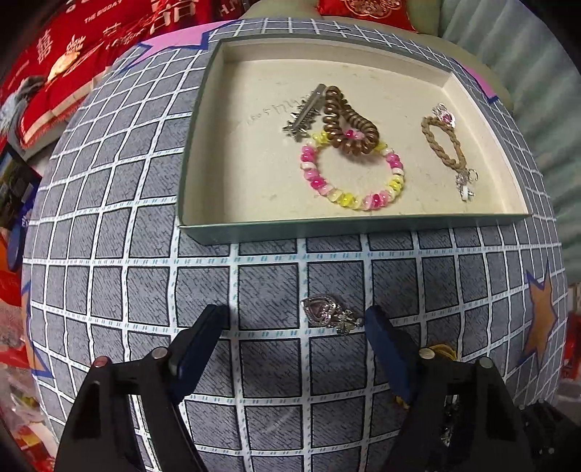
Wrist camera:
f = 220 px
> Would the small silver charm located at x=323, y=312 be too wide for fingers opened to 30 millimetres? True or false?
False.
> is the small silver charm down or up from the silver hair clip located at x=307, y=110 in the photo? one word answer
down
> The shallow cream-lined tray located at x=243, y=186 is the goal: which vertical direction on screen gets the small silver charm there?
up
